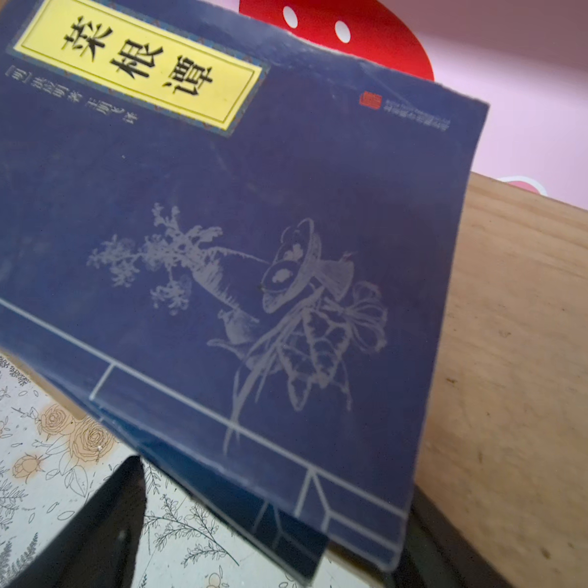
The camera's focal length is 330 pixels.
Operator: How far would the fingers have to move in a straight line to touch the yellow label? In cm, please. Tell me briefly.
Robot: 15.1 centimetres, roughly.
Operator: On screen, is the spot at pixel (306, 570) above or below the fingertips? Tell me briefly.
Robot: In the camera image, the spot at pixel (306, 570) is below the fingertips.
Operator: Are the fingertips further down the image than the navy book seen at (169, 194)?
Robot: Yep.
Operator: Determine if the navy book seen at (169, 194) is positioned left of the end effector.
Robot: Yep.
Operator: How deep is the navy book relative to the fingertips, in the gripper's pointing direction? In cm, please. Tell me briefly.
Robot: Around 3.8 centimetres forward.
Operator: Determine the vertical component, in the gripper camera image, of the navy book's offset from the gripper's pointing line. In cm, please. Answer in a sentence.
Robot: Nudge it 6.7 centimetres up.
